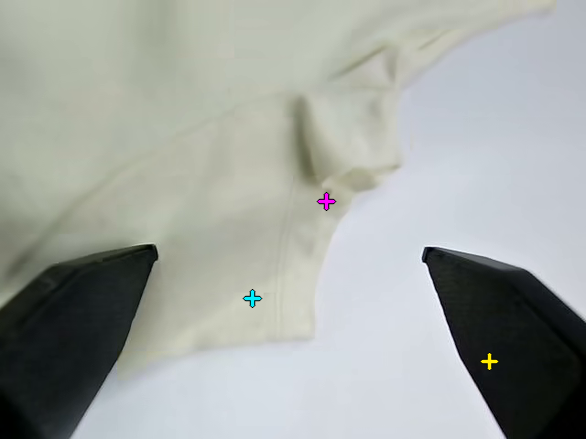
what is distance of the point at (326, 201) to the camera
14.2 cm
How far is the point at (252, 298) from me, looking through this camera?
12.9 cm
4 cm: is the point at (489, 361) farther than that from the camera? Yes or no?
yes
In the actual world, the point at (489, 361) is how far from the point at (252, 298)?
9.0 cm
